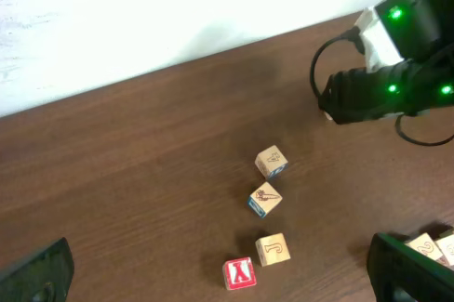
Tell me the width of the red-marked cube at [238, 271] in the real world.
About 3.4 centimetres.

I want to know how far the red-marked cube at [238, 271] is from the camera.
About 34.0 centimetres.

